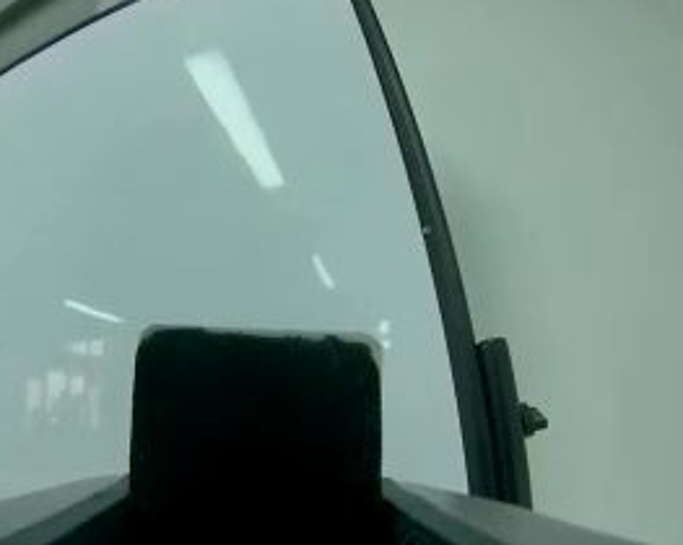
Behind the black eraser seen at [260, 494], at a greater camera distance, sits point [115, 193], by 28.6 centimetres.
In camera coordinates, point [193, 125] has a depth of 37.8 centimetres.
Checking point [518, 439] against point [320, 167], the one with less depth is point [518, 439].
